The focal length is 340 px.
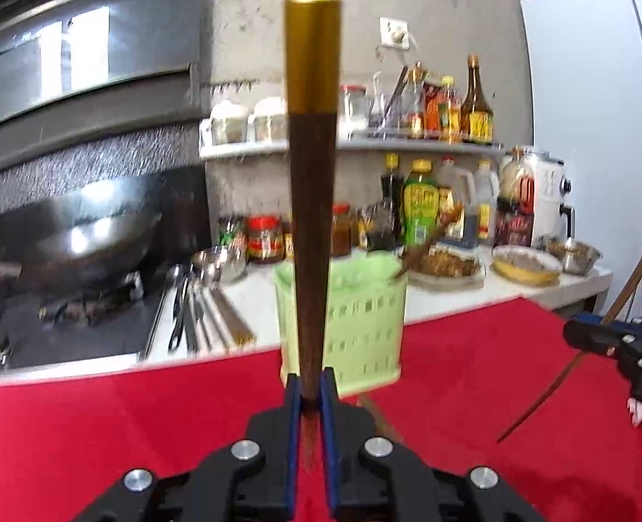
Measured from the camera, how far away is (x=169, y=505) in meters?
0.055

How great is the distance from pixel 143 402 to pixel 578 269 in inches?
38.62

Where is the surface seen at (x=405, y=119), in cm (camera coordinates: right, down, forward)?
(21.5, -36.3, 79.6)

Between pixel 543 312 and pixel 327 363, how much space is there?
447 millimetres

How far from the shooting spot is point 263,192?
2.748ft

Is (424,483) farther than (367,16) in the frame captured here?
No

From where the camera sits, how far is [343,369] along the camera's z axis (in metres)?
0.364

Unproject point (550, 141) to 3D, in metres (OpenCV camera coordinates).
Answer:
(0.790, -0.436, 0.932)

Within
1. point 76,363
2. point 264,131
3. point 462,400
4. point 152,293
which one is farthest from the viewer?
point 264,131

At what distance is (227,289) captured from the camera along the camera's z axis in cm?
68.9

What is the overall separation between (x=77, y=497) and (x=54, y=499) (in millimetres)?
29

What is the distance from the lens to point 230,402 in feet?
1.172

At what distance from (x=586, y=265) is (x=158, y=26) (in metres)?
1.198

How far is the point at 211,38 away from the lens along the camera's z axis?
2.221 feet

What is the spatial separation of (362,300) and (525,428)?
0.234 meters

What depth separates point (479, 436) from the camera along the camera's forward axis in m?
0.290

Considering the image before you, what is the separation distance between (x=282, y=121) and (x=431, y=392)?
610 mm

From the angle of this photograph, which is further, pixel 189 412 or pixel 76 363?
pixel 76 363

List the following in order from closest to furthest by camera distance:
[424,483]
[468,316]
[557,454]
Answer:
[424,483]
[557,454]
[468,316]

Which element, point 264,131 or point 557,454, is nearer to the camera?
point 557,454

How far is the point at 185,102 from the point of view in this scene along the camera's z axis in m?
0.683

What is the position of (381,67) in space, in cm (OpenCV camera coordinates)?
(16.8, -53.6, 81.9)

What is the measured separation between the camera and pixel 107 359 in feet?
1.390
